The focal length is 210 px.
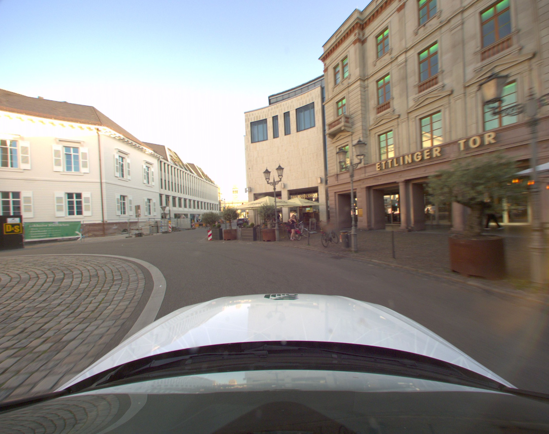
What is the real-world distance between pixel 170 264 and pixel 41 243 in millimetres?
18507

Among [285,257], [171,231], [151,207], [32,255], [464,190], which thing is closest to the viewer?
[464,190]

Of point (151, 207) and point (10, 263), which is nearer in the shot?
point (10, 263)

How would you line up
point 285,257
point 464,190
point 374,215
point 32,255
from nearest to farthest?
point 464,190, point 285,257, point 32,255, point 374,215

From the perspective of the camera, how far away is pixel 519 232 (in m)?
9.92

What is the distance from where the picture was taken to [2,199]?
20.7 m

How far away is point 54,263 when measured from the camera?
7.42 meters

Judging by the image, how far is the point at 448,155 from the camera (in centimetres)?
1114

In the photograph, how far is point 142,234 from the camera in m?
21.7

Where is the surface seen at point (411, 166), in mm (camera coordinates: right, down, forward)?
(8188, -2998, 12641)

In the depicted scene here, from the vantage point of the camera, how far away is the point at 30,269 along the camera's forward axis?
668cm

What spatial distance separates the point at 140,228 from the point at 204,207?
118 feet

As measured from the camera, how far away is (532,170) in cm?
455

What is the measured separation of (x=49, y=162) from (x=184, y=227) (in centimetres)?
1743

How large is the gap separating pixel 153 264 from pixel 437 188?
871 cm

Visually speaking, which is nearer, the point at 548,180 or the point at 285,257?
the point at 285,257

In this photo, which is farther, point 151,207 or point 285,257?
point 151,207

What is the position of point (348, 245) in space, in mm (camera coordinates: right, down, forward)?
(2941, 1234, 8640)

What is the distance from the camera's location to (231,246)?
10.7m

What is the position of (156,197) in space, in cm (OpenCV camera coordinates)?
(-2112, -313, 3561)

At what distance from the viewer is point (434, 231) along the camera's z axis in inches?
479

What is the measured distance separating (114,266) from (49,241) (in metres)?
17.0

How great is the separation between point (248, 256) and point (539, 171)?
823cm
